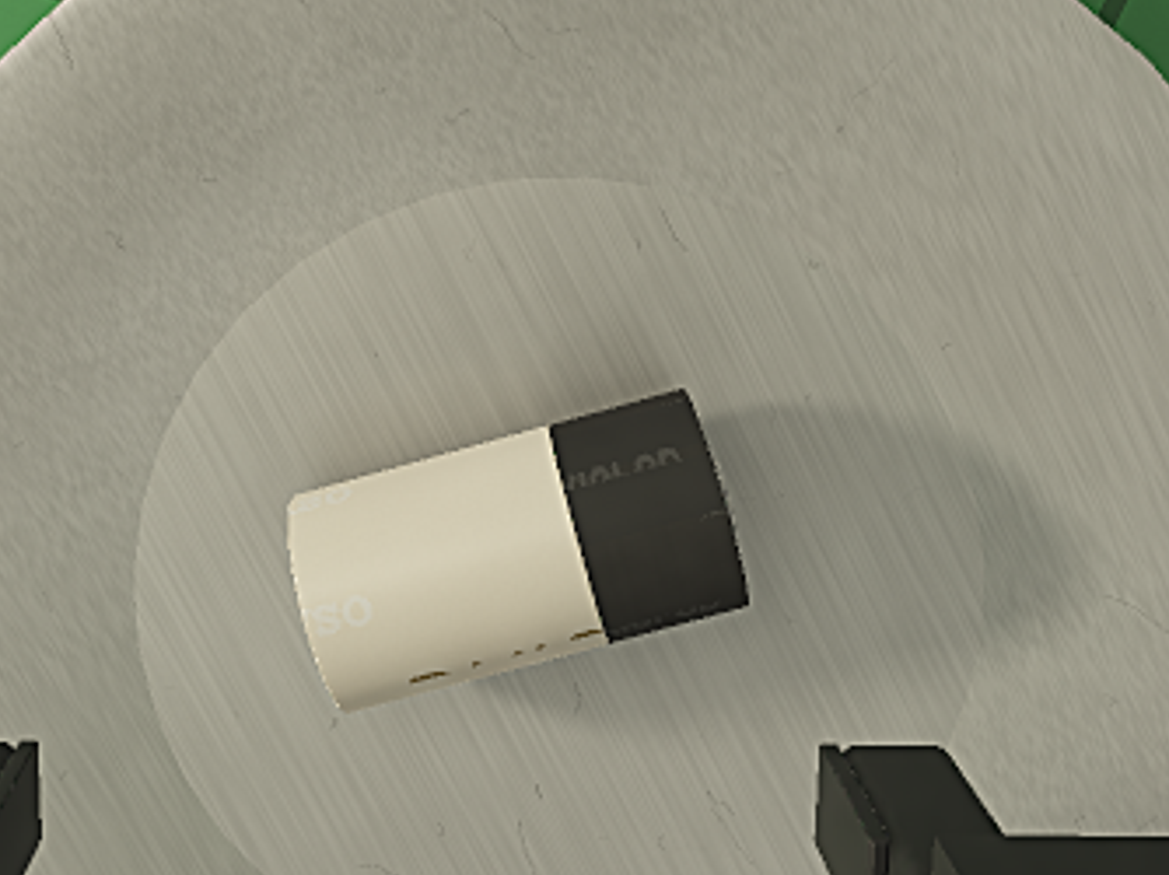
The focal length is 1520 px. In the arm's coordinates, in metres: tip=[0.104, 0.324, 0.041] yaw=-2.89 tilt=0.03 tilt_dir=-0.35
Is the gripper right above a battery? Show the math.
Battery: at (516, 551)
Going straight down, the gripper lands at: (440, 623)
Error right in the picture ≈ 0.010 m
Error up in the picture ≈ 0.011 m
Picture right, in the arm's axes = (cos(yaw), sin(yaw)) = (cos(-2.89), sin(-2.89)) = (-0.969, -0.249)
Picture up, in the arm's axes = (-sin(yaw), cos(yaw)) = (0.249, -0.969)
Move = error right × picture right + error up × picture up = 0.010 × (-0.969, -0.249) + 0.011 × (0.249, -0.969) = (-0.007, -0.013) m
Target = tip + move = (0.104, 0.324) + (-0.007, -0.013) = (0.097, 0.311) m
Distance to move = √((-0.007)² + (-0.013)²) = 0.015 m
Lined up (within 0.02 m)? 0.015 < 0.02, so yes
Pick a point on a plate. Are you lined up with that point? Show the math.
Plate: at (540, 232)
Going straight down, the gripper lands at: (440, 623)
Error right in the picture ≈ 0.014 m
Error up in the picture ≈ 0.051 m
Picture right, in the arm's axes = (cos(yaw), sin(yaw)) = (cos(-2.89), sin(-2.89)) = (-0.969, -0.249)
Picture up, in the arm's axes = (-sin(yaw), cos(yaw)) = (0.249, -0.969)
Move = error right × picture right + error up × picture up = 0.014 × (-0.969, -0.249) + 0.051 × (0.249, -0.969) = (-0.001, -0.053) m
Target = tip + move = (0.104, 0.324) + (-0.001, -0.053) = (0.103, 0.271) m
Distance to move = √((-0.001)² + (-0.053)²) = 0.053 m
Lined up (within 0.02 m)? 0.053 ≥ 0.02, so no
